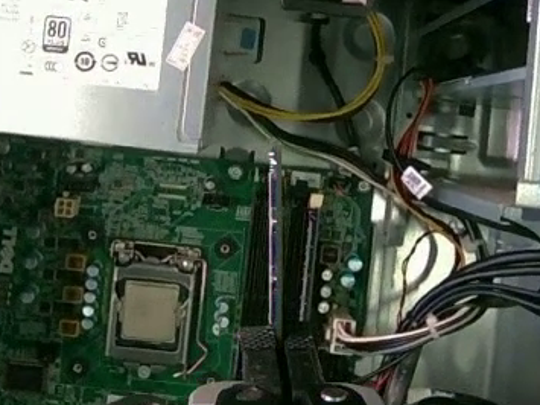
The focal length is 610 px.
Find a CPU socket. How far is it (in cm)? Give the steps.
Position in the image: (158, 277)
Opposite edges: (149, 362), (159, 244)
Span in pixels = sqrt((159 - 149)^2 + (362 - 244)^2) = 118 px
Real span ≈ 6.5 cm
Distance = focal length * real span / span in pixels = 610 * 6.5 / 118 = 33.6 cm
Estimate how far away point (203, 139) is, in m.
0.20
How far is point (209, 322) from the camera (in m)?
0.34
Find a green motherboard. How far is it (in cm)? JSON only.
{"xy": [104, 261], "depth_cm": 33.6}
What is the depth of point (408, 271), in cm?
34.8
